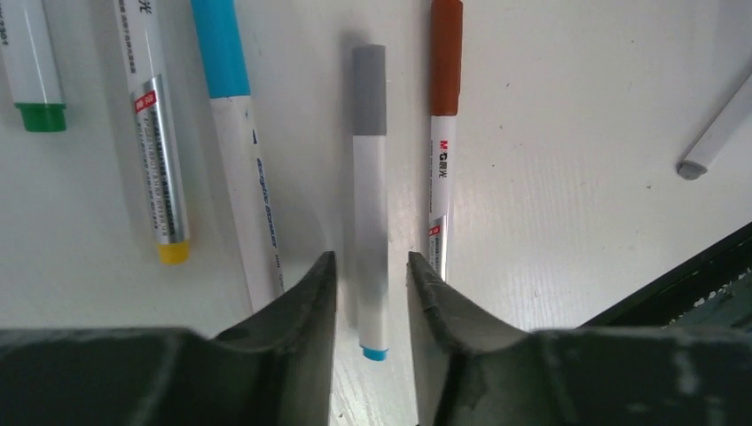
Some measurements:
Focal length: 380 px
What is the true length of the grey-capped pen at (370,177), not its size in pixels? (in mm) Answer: 127 mm
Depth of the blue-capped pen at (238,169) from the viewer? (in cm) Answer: 12.7 cm
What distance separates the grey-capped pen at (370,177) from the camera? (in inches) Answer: 5.9 in
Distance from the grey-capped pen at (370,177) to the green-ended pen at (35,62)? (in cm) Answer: 10.4 cm
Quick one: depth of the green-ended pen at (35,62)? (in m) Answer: 0.100 m
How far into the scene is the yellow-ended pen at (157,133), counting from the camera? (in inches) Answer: 4.5 in
